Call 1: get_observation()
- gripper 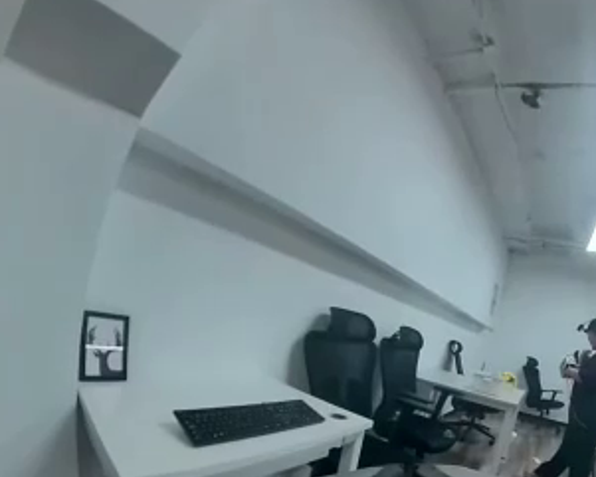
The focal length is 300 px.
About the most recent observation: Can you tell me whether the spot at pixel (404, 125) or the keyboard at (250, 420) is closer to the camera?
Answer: The keyboard at (250, 420).
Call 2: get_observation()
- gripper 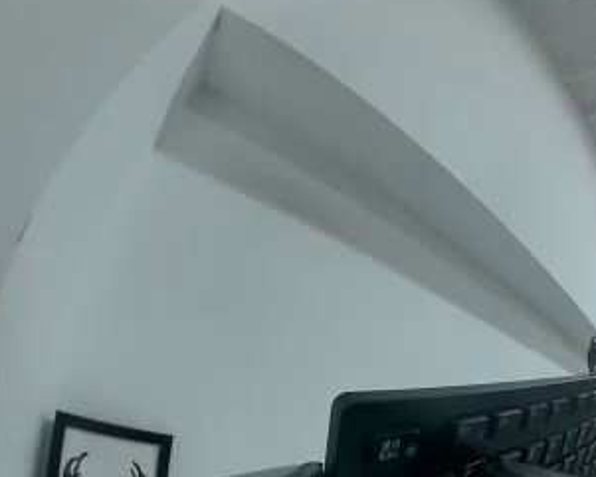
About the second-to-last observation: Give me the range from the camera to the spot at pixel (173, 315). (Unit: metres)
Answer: 1.08m.
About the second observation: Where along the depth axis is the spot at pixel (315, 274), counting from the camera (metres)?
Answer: 0.52m.
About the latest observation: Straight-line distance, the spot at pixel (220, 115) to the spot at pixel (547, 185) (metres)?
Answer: 0.90m.
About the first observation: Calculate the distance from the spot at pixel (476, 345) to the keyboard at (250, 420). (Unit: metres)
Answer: 4.22m.
